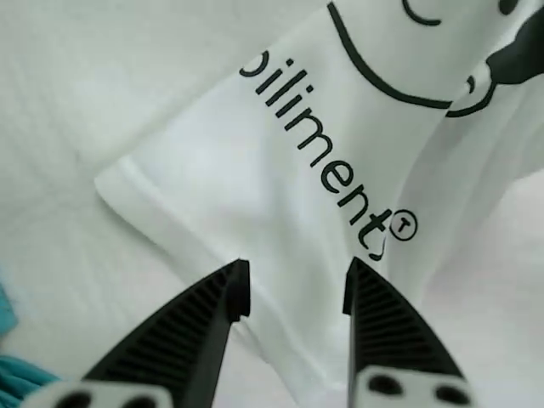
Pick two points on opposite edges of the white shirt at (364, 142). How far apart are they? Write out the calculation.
Real span: about 11.1 cm
Endpoints: (270, 46), (455, 235)
Span in pixels = sqrt((455 - 270)^2 + (235 - 46)^2) = 264 px
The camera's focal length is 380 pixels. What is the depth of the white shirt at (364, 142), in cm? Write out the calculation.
Depth = focal length * real span / span in pixels = 380 * 11.1 / 264 = 16.0 cm
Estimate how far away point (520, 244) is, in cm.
16.8
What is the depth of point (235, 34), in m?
0.144
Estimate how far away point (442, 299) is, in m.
0.178
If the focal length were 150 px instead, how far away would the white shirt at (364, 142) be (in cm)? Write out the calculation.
Depth = focal length * real span / span in pixels = 150 * 11.1 / 264 = 6.3 cm
